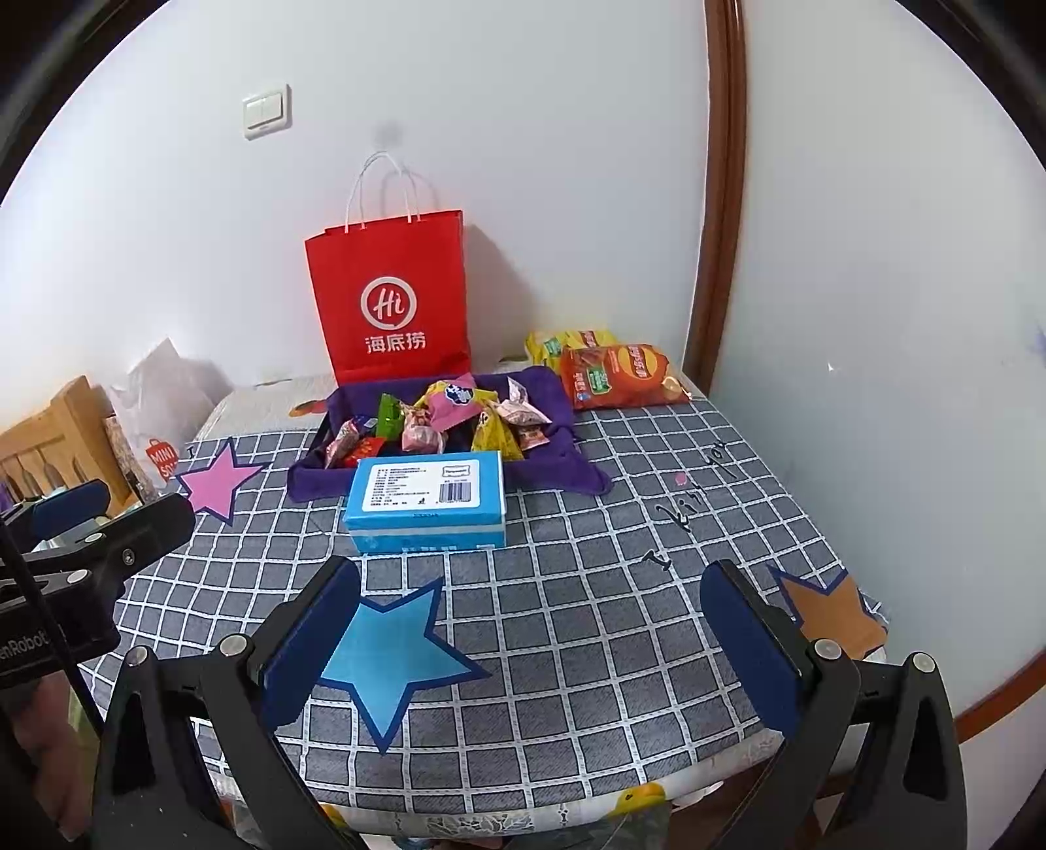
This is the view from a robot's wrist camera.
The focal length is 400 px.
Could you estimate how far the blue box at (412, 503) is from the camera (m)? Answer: ~0.364 m
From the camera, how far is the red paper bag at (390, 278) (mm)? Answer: ~510 mm
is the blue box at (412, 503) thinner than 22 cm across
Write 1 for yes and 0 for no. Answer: 1
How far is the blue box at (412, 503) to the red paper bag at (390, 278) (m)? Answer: ~0.334 m
